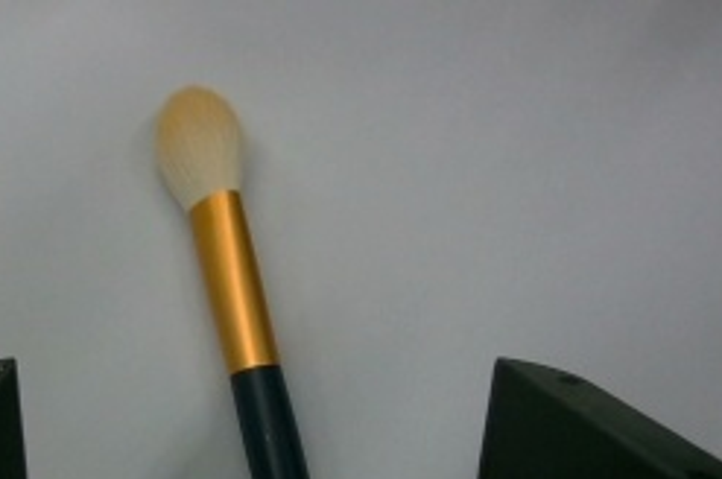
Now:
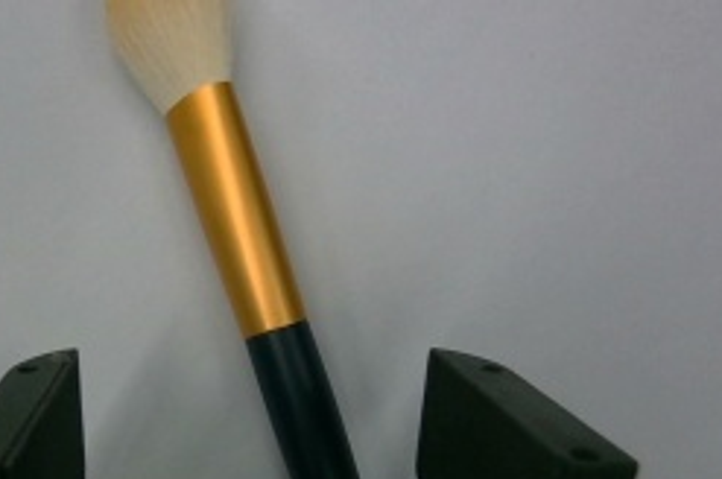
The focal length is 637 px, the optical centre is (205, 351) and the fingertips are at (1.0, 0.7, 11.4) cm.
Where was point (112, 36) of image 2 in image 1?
[156, 155]
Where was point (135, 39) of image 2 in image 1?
[173, 156]
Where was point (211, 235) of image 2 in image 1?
[212, 296]
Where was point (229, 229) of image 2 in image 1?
[227, 294]
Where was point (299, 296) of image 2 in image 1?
[276, 347]
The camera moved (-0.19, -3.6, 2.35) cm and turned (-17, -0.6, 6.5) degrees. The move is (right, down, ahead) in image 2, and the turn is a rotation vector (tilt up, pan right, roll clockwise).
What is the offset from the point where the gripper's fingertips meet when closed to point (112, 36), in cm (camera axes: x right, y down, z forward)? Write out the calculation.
Match in image 1: (156, 155)
Lens distortion: small
With the camera's turn undone = (156, 155) rotated by (17, 0.6, -6.5) degrees = (119, -71)
Parallax in y = -71 − 36 = -107 px
Pixels from centre = -71 − 351 = -422 px
Depth = (focal length × move down − pixels from centre × move ahead) / parallax = (637 × (-3.6) − (-422) × 2.35) / (-107) = (-2293.2 − (-991.7)) / (-107) = -1301.5 / (-107) = 12.2 cm
Right of the camera = (x − centre x) × depth / focal length = (112 − 205) × 12.2 / 637 = -1.8 cm
Down from the camera = (y − centre y) × depth / focal length = (36 − 351) × 12.2 / 637 = -6.0 cm
From the fingertips = (right, down, depth) − fingertips = (-1.8, -6.0, 12.2) − (1.0, 0.7, 11.4) = (-2.8, -6.7, 0.8) cm
Between the fingers? no
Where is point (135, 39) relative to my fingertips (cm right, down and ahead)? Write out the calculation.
Match in image 1: (173, 156)
Lens distortion: small
With the camera's turn undone = (173, 156) rotated by (17, 0.6, -6.5) degrees = (138, -73)
Parallax in y = -73 − 39 = -112 px
Pixels from centre = -73 − 351 = -424 px
Depth = (focal length × move down − pixels from centre × move ahead) / parallax = (637 × (-3.6) − (-424) × 2.35) / (-112) = (-2293.2 − (-996.4)) / (-112) = -1296.8 / (-112) = 11.6 cm
Right of the camera = (x − centre x) × depth / focal length = (135 − 205) × 11.6 / 637 = -1.3 cm
Down from the camera = (y − centre y) × depth / focal length = (39 − 351) × 11.6 / 637 = -5.7 cm
From the fingertips = (right, down, depth) − fingertips = (-1.3, -5.7, 11.6) − (1.0, 0.7, 11.4) = (-2.3, -6.4, 0.2) cm
Between the fingers? no
